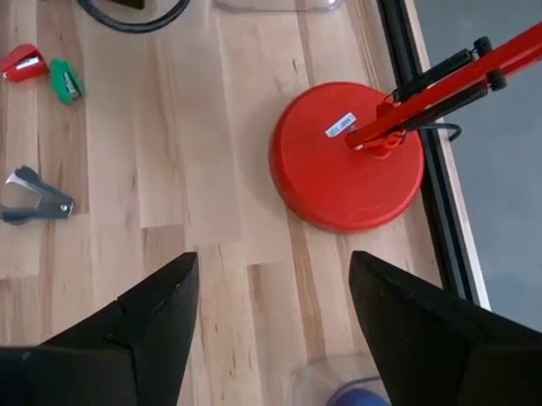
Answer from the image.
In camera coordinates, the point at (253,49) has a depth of 38.0 centimeters.
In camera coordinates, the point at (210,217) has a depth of 33.5 centimeters.
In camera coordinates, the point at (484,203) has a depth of 138.7 centimeters.
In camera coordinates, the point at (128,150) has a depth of 33.4 centimeters.
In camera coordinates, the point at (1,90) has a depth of 32.4 centimeters.
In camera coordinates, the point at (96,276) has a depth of 30.6 centimeters.
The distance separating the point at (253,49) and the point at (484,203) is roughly 129.5 centimeters.
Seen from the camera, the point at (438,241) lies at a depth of 36.4 centimeters.
